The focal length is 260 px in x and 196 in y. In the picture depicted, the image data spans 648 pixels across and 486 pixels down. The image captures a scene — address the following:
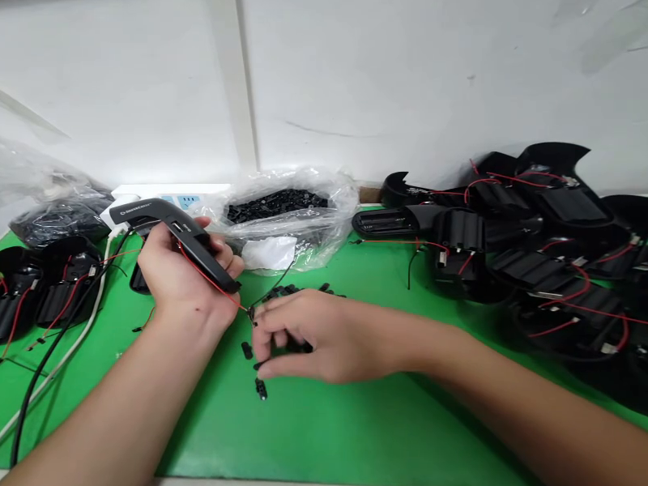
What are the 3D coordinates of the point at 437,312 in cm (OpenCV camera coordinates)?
(11.2, 9.6, 31.1)

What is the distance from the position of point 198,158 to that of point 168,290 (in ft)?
0.82

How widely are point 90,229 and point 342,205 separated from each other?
1.111 feet

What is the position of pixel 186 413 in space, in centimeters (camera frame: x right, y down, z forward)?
(-11.9, 19.8, 20.7)

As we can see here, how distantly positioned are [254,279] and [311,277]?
2.71 inches

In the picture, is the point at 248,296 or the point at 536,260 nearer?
the point at 248,296

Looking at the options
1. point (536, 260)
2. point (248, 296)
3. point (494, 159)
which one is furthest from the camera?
point (494, 159)

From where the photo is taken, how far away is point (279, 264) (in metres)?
0.32

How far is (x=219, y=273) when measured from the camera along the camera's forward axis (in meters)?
0.18

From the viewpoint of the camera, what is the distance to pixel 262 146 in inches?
13.05

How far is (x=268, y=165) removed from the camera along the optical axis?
0.36m

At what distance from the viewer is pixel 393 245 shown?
371 millimetres

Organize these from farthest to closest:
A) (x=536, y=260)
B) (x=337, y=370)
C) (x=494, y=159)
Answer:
(x=494, y=159) → (x=536, y=260) → (x=337, y=370)

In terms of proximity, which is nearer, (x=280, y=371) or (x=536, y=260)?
(x=280, y=371)

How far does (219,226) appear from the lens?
0.877 ft

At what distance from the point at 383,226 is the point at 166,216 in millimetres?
268

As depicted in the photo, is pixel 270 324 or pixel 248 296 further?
pixel 248 296

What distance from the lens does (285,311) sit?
198mm

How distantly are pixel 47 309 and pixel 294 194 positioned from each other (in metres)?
0.36

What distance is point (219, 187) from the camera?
0.34 m

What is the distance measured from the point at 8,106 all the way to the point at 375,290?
0.50m

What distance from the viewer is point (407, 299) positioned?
0.32 metres

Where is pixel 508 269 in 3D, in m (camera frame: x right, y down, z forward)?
(0.186, 0.036, 0.330)
